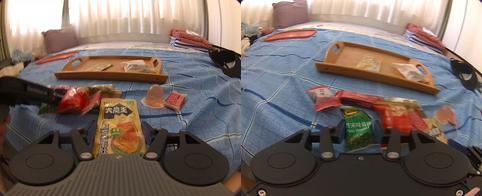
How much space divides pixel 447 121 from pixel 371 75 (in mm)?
234

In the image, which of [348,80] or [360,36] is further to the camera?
[360,36]

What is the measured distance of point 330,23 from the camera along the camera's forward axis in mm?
1215

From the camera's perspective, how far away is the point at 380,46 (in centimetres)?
60.9

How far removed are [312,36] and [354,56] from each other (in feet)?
1.20

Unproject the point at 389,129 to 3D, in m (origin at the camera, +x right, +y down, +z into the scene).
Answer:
(0.026, 0.032, 0.099)

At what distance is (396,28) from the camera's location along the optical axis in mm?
1462

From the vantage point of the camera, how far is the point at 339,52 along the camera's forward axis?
0.38 meters

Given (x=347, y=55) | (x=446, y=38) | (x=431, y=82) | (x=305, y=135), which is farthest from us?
(x=446, y=38)

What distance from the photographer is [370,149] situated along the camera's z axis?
0.450 feet

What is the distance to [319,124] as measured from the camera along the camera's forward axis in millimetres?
160

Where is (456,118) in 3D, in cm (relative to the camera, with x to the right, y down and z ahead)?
(28.4, 6.8, 23.8)

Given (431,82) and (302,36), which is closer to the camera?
(431,82)

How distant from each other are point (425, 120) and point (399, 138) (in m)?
0.14

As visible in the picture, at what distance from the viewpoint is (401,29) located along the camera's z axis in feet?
4.80

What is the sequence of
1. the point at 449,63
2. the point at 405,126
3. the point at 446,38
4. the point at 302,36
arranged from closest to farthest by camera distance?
the point at 405,126, the point at 302,36, the point at 449,63, the point at 446,38

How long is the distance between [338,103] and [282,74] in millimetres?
190

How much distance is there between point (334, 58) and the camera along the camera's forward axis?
323mm

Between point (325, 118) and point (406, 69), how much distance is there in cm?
27.8

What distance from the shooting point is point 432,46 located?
3.912ft

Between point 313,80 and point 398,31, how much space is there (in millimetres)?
1713

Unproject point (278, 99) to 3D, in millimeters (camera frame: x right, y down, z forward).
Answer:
(-157, 9, 170)

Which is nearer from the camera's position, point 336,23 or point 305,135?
point 305,135
